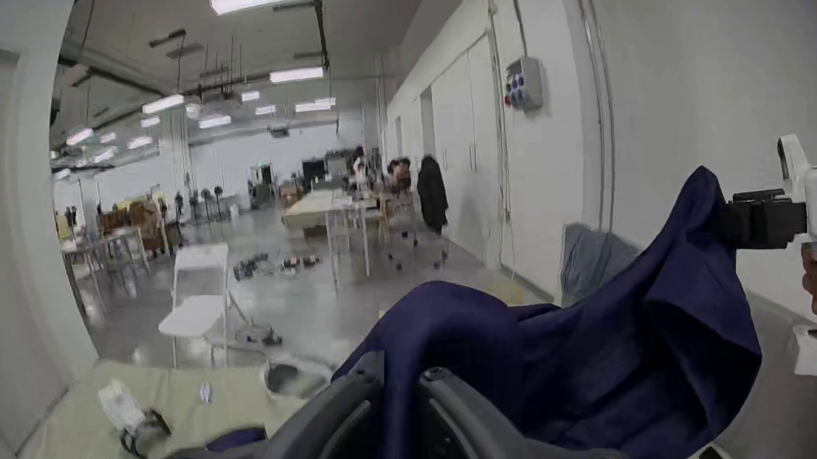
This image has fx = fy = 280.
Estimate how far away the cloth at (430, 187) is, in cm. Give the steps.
Real size: about 80.7 cm
Edge pixels: (425, 156), (438, 232)
Apparent size = sqrt((438 - 425)^2 + (232 - 156)^2) = 77 px
Depth = focal length * real size / apparent size = 280 * 80.7 / 77 = 293.5 cm
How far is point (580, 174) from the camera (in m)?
1.493
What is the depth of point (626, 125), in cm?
141.9
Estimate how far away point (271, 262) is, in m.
3.503
